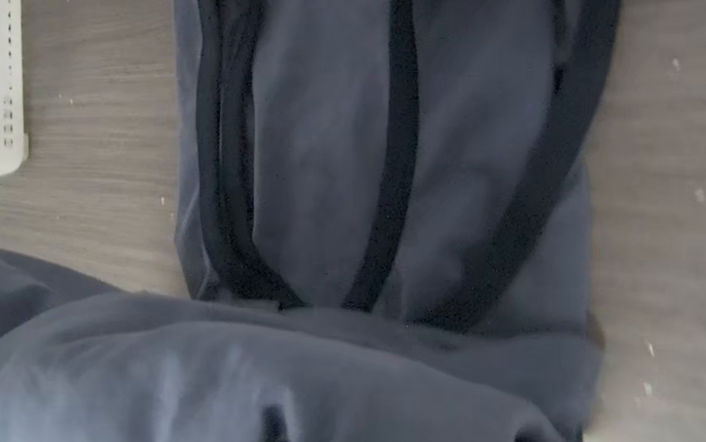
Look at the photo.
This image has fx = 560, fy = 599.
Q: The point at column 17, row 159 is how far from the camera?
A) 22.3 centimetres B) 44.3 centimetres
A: B
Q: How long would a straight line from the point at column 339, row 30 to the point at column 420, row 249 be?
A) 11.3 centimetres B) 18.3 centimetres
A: A
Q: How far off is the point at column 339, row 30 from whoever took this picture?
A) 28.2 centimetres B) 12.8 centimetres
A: A
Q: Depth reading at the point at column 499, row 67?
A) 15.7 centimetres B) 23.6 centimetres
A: B
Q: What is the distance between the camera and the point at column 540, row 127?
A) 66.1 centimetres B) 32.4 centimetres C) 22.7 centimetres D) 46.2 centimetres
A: C
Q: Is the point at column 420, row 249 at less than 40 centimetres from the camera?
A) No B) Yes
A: B
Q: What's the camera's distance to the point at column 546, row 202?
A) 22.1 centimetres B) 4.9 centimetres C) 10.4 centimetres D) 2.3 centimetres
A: A
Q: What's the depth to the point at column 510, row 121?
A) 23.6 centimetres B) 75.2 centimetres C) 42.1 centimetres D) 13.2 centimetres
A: A
